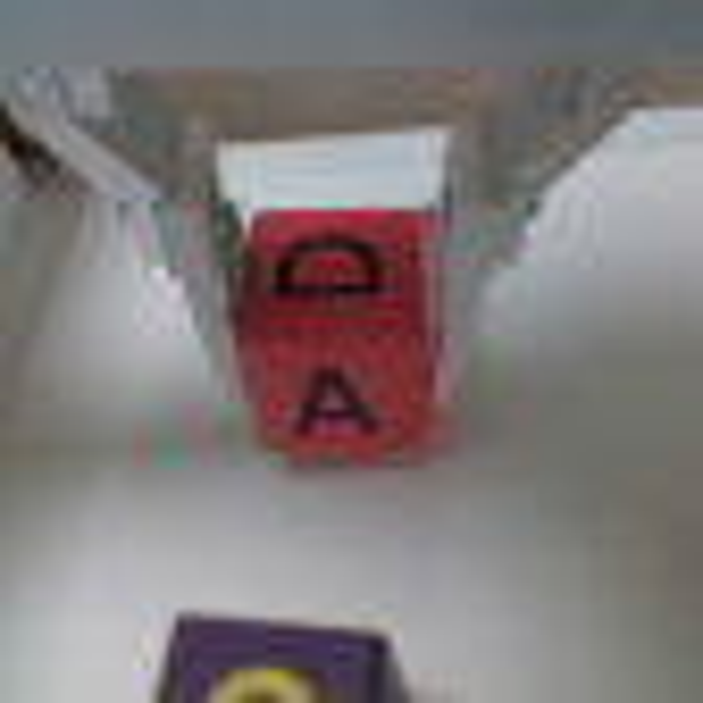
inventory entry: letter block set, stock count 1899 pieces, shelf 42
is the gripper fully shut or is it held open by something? it's partly open, closed around a block.
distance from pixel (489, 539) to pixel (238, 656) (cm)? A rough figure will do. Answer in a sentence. The vector from pixel (489, 539) to pixel (238, 656) has a length of 6 cm.
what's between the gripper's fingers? a red block with black letters on it is between the fingers.
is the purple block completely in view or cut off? it's cut off by the bottom edge of the photo.
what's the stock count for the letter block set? 1899 pieces
